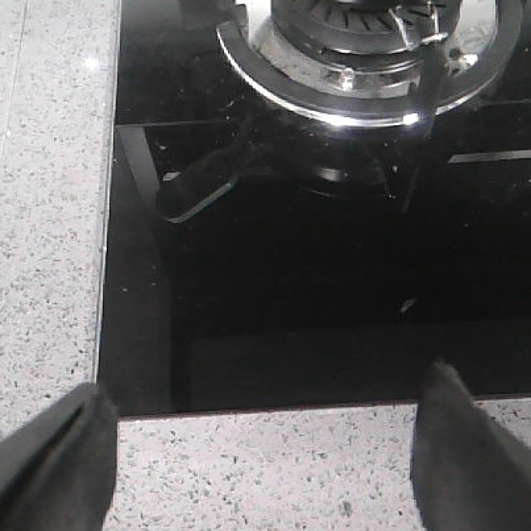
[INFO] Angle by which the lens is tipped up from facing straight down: 29°
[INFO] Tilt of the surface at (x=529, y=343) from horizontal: 1°
